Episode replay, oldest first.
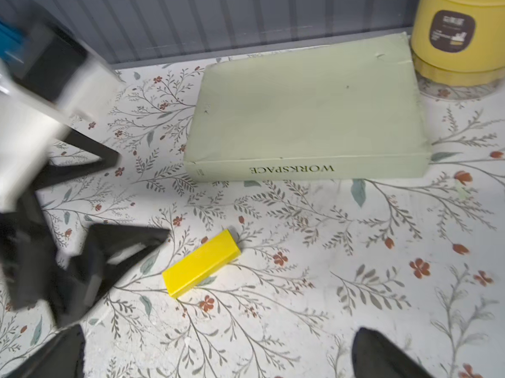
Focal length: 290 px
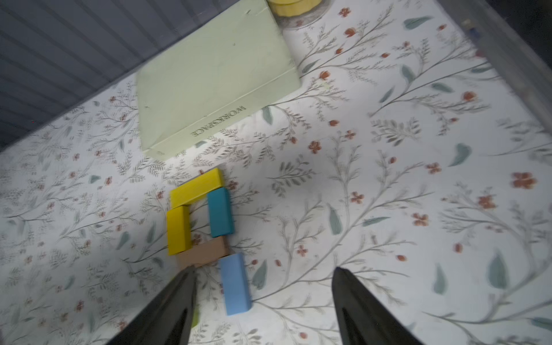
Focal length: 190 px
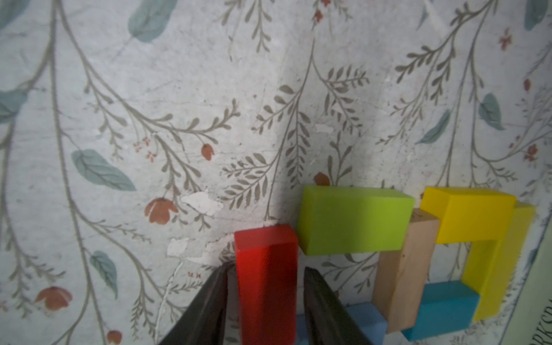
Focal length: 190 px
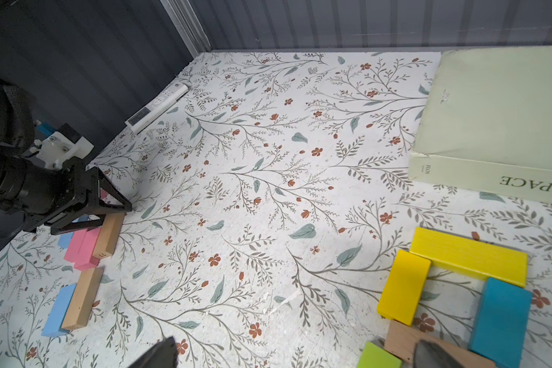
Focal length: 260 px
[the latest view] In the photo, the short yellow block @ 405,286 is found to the right of the gripper.
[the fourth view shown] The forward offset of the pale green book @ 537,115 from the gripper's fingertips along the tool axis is 20.6 centimeters.
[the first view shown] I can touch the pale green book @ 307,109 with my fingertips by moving 10.0 centimeters right, 0.8 centimeters up and 28.5 centimeters forward.
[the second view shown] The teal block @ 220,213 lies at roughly 26.7 centimeters from the camera.
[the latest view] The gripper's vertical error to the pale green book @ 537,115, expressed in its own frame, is 5.2 centimeters up.
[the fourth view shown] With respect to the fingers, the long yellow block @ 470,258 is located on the right.
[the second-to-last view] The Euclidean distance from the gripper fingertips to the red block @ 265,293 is 0.6 centimeters.
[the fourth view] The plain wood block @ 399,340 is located 15.4 centimeters from the end effector's fingertips.
